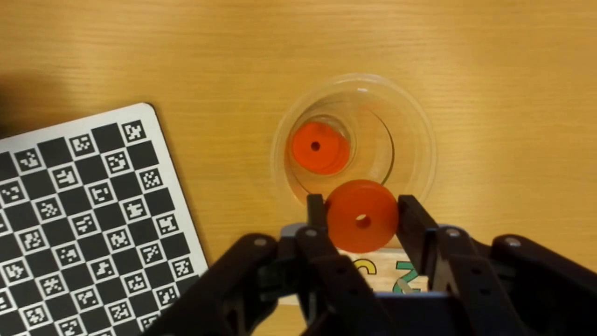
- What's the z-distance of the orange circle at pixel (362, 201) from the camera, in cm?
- It's roughly 15.5 cm from the lens.
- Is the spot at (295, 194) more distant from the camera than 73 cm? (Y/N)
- N
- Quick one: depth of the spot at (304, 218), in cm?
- The depth is 30.6 cm.
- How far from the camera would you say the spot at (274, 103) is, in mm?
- About 287 mm from the camera.
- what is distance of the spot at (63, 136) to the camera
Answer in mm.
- Looks like 264 mm.
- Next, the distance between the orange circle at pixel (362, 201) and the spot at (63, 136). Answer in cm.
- My estimate is 24.0 cm.
